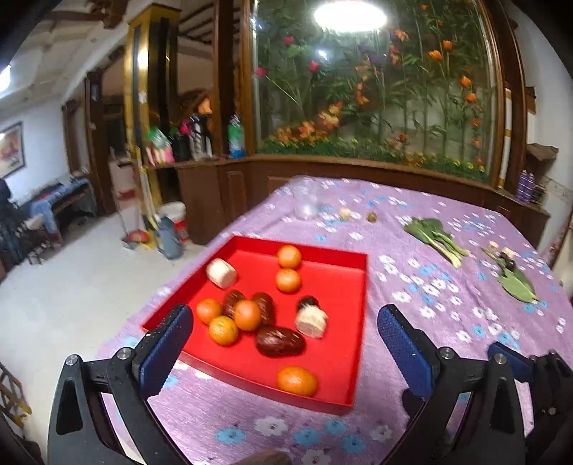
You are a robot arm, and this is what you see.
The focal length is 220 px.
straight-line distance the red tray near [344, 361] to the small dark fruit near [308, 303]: 3.2 inches
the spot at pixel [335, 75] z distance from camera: 42.3 inches
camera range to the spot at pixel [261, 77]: 48.0 inches
